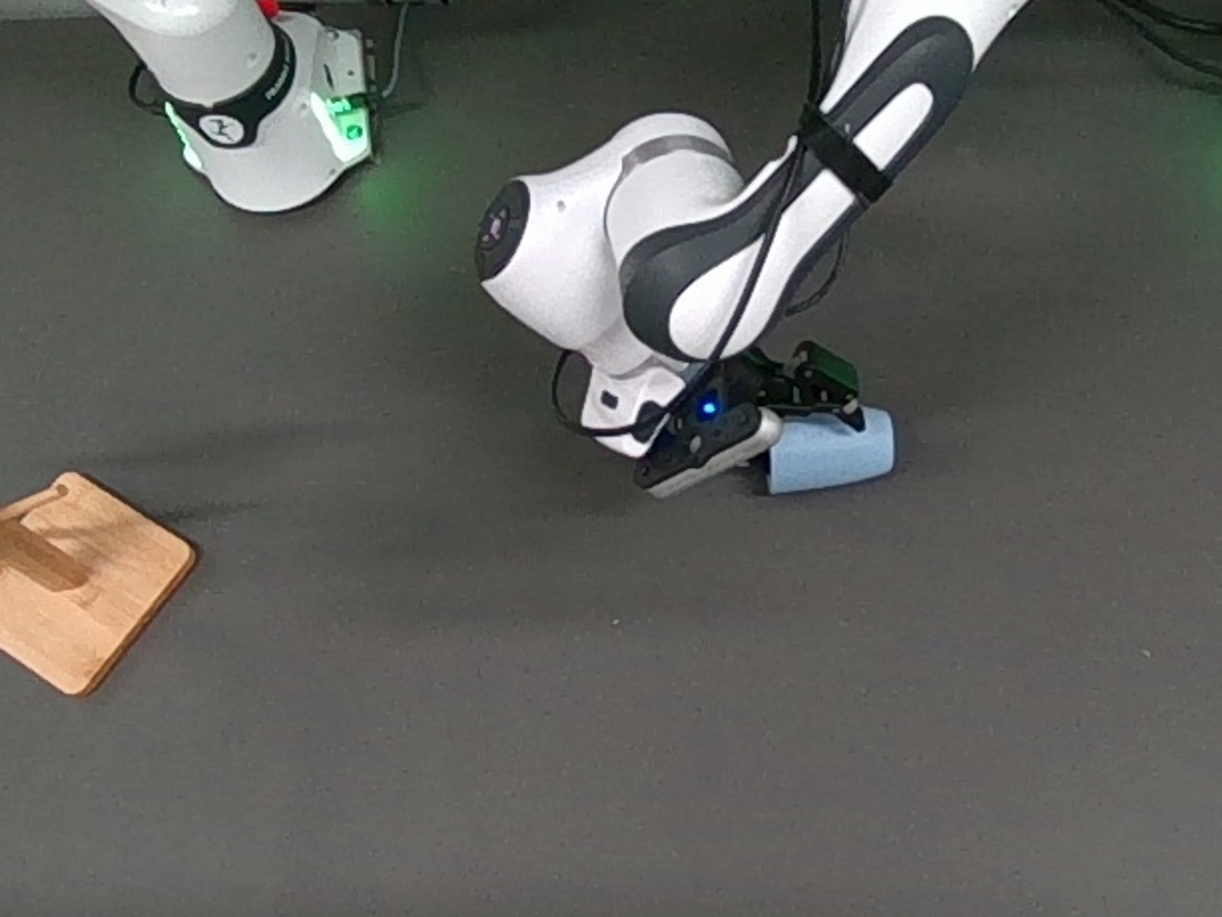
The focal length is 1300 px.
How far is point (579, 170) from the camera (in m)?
0.817
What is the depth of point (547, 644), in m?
1.105
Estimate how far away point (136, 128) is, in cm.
130.6
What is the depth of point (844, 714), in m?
1.071
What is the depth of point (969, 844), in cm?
102.9
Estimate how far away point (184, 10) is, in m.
1.054
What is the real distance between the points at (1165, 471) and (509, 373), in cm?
59.4
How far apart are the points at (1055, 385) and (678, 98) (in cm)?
47.3
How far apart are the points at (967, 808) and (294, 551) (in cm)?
62.1
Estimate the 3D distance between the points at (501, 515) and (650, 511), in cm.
13.2
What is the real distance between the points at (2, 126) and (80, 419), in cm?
36.7
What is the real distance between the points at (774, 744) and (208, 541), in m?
0.533
